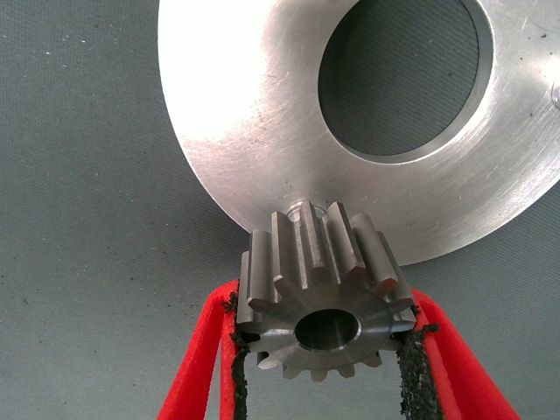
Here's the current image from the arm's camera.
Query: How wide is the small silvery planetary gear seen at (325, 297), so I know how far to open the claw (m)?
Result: 0.038 m
